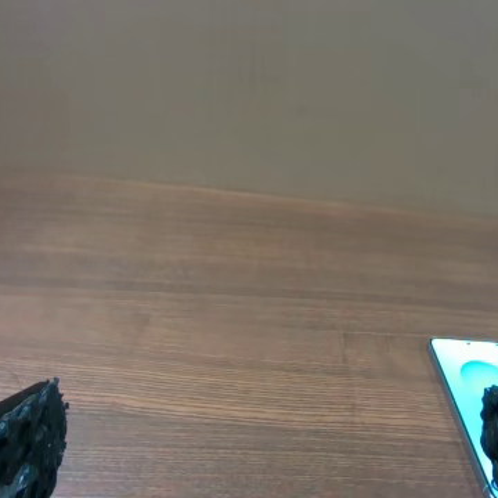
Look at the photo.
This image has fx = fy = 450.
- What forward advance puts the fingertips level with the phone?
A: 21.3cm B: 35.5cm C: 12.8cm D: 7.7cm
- A
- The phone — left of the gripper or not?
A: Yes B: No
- B
